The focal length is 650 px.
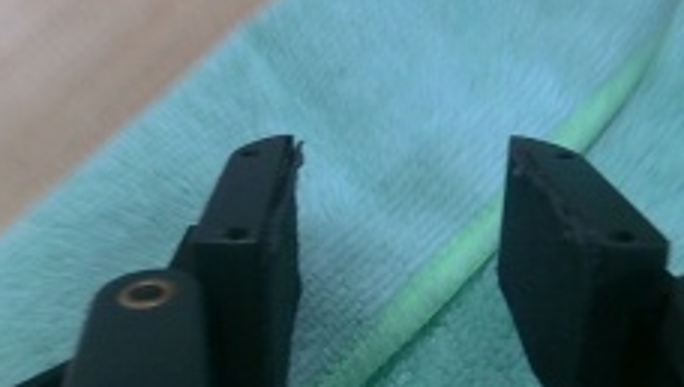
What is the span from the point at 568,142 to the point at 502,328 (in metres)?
0.046

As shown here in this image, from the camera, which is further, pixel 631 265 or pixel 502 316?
pixel 502 316

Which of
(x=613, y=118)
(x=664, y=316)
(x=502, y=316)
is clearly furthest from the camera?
(x=613, y=118)

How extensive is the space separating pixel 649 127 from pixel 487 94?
3.8 centimetres

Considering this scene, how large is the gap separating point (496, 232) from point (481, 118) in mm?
28

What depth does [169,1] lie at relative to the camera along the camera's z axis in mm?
164

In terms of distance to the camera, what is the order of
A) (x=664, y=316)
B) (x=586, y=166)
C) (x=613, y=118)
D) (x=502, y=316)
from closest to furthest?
(x=664, y=316), (x=586, y=166), (x=502, y=316), (x=613, y=118)

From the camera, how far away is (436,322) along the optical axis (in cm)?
12.8

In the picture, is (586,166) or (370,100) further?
(370,100)

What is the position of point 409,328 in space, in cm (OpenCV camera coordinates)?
(1.3, 2.6, 12.7)

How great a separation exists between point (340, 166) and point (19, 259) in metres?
0.069

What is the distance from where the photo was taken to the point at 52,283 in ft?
0.432

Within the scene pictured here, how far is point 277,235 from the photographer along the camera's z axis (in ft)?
0.280

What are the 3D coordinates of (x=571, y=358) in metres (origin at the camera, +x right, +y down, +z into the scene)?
(0.029, 0.021, 0.080)

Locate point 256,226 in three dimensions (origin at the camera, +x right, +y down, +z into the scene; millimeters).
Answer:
(-11, 4, 82)

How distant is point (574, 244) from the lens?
0.259ft

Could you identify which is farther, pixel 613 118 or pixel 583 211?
pixel 613 118

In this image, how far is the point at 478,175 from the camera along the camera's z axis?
142 millimetres

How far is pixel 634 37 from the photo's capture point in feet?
0.523

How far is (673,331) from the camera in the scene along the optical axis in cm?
7.1

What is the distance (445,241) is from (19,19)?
0.117 metres

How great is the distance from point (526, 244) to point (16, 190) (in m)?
0.107

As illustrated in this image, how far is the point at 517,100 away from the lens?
0.151 meters
